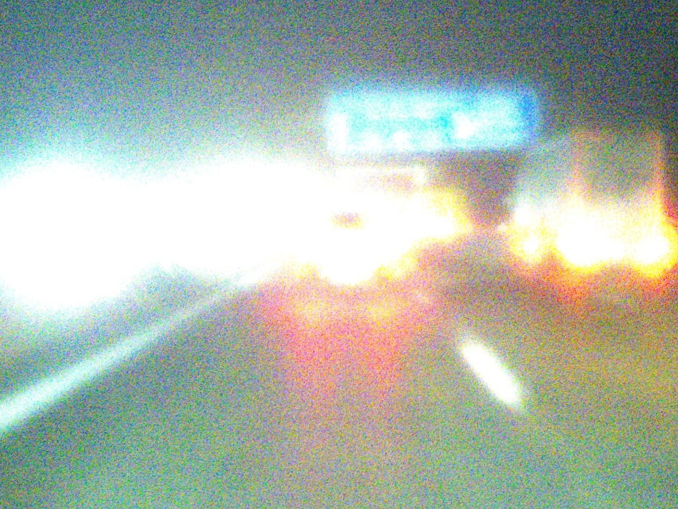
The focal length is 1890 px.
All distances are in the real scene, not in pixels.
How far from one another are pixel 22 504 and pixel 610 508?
120 inches

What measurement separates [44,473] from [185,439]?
1.90m

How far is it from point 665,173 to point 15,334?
112 feet

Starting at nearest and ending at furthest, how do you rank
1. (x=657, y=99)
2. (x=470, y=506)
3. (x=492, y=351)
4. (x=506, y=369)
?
(x=470, y=506) < (x=506, y=369) < (x=492, y=351) < (x=657, y=99)

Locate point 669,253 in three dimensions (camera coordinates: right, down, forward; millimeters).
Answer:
(8979, -37, 51200)

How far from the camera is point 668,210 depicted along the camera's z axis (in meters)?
50.9

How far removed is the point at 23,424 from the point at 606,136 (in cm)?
3861

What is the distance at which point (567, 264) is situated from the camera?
2021 inches

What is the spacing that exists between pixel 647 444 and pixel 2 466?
4.28 m

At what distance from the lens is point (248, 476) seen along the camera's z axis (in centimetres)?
1096

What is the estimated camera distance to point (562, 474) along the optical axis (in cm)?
1120

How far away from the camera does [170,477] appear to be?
1096cm

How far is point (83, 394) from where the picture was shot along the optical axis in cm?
1620

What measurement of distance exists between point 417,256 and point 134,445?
817 inches

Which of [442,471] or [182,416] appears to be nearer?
[442,471]

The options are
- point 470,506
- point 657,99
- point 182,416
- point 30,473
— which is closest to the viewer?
point 470,506

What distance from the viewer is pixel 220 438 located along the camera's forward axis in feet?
41.8

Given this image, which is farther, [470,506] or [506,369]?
[506,369]

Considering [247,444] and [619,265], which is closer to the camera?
[247,444]

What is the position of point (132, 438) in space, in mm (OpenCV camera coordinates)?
(-1432, 1271, 13173)

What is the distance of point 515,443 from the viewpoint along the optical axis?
40.1 feet

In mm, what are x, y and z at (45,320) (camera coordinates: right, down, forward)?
(-3300, 738, 21318)

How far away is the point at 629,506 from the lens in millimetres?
10036
